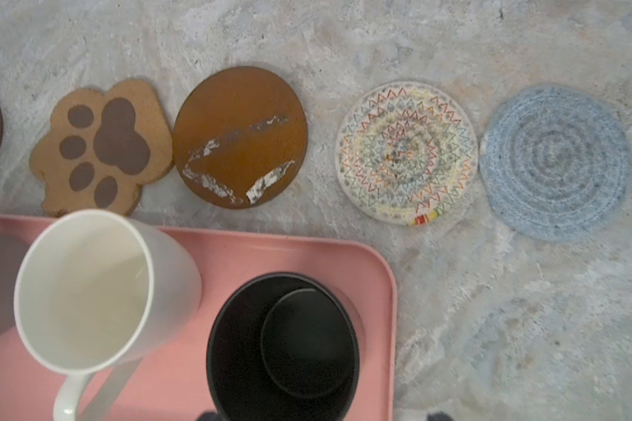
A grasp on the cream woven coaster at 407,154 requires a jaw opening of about 0.106 m.
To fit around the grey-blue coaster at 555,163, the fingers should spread 0.106 m.
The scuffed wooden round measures 0.113 m across.
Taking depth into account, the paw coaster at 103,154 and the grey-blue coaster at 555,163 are 0.360 m apart.
